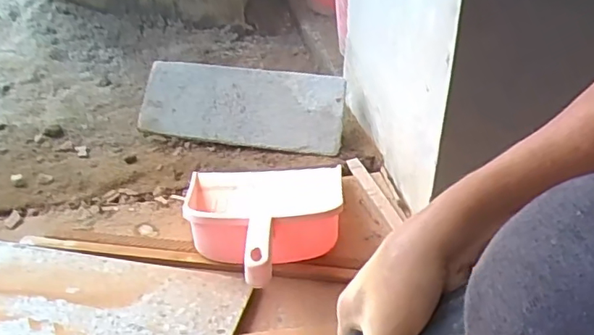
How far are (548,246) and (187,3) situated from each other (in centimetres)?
119.4

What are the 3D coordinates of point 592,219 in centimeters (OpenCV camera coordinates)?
(10.4, 1.8, 19.6)

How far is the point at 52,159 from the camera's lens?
35.12 inches

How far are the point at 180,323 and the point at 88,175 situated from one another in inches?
13.99

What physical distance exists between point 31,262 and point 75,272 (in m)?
0.066

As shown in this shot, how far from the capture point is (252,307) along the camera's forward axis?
2.075 ft

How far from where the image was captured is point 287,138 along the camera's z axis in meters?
0.880

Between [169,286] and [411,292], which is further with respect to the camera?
[169,286]

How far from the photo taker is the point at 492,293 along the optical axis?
220 mm

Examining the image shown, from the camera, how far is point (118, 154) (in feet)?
2.957

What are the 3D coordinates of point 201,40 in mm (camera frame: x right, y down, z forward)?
(-216, -286, 1251)

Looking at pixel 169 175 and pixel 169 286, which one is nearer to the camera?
pixel 169 286

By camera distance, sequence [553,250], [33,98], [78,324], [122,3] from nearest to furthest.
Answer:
[553,250]
[78,324]
[33,98]
[122,3]

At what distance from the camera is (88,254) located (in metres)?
0.710

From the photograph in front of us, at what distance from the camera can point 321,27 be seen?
4.172ft

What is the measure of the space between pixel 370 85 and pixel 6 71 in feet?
2.482

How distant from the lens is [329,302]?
2.124 ft

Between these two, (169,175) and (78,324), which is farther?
(169,175)

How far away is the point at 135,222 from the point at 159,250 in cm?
8.6

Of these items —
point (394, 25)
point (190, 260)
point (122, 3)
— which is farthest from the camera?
point (122, 3)

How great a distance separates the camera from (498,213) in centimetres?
37.1

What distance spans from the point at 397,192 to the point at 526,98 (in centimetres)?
23.5

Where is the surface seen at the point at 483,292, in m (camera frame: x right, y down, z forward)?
(0.076, 0.051, 0.227)
